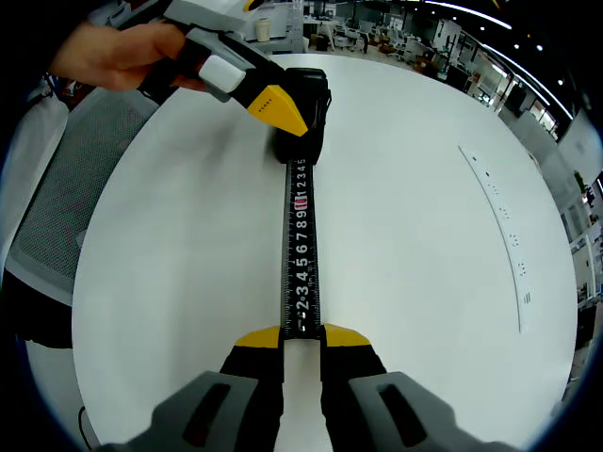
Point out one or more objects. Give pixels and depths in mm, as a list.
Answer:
- case (303,104): 139 mm
- blade (301,245): 136 mm

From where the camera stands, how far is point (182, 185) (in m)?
0.180

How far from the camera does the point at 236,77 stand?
0.099 meters

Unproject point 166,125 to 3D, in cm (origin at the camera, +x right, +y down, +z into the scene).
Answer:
(-23.4, -18.1, 23.9)

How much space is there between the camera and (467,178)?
0.205 metres

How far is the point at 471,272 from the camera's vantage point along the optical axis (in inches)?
5.80

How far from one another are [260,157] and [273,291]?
0.449 feet

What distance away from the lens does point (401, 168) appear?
199 mm

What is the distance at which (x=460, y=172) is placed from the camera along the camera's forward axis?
208 mm

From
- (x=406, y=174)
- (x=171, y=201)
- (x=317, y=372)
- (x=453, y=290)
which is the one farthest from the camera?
(x=406, y=174)

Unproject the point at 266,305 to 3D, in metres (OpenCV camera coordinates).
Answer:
(-0.028, 0.052, 0.135)

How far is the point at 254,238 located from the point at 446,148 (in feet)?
0.978

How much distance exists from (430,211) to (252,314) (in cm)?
18.9

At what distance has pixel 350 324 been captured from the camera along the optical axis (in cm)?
13.0

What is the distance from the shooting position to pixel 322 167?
0.192m

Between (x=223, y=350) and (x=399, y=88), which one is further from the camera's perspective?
(x=399, y=88)

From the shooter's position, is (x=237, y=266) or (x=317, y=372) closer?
(x=317, y=372)

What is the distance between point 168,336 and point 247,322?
0.239 ft
